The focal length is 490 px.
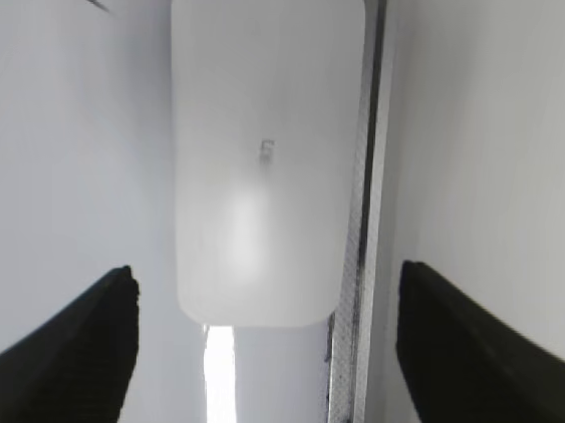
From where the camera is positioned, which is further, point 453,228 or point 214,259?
point 453,228

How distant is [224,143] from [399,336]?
9.2 cm

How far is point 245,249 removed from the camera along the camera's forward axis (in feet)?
0.62

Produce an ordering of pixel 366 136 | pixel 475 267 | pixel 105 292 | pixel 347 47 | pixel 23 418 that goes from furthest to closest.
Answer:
pixel 475 267
pixel 366 136
pixel 347 47
pixel 105 292
pixel 23 418

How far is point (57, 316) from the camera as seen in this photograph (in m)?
0.09

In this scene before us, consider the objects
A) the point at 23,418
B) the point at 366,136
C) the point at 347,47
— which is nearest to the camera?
the point at 23,418

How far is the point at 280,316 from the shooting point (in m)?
0.20

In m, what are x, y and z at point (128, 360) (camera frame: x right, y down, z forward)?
(-0.035, 0.034, 0.112)

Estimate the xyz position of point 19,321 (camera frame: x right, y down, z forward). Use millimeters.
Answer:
(-117, 49, 221)

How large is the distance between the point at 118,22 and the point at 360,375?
0.19m

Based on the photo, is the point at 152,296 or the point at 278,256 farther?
the point at 152,296

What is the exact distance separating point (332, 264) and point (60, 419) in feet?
0.40

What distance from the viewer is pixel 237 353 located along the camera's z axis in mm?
229

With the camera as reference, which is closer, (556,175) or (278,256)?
(278,256)

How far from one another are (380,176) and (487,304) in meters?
0.08

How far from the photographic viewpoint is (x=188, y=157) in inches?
6.93

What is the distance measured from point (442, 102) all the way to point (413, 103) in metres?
0.01

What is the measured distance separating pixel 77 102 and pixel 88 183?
33mm

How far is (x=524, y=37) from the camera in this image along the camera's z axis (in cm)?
19.8

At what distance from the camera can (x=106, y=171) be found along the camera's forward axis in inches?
7.91

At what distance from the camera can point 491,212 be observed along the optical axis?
0.729 feet

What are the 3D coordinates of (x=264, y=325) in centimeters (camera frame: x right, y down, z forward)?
(-0.7, 4.6, 20.2)

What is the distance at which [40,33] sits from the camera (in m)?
0.18
